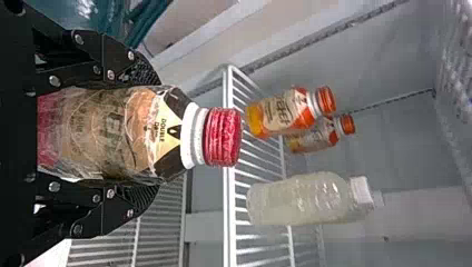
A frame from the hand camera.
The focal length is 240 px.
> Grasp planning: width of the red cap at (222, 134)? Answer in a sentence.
The real width of the red cap at (222, 134) is roughly 2.3 centimetres.
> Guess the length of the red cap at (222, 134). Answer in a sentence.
In real life, the red cap at (222, 134) is about 3.5 centimetres long.
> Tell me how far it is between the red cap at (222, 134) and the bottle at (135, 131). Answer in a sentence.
From the red cap at (222, 134) to the bottle at (135, 131) it is 5.0 centimetres.
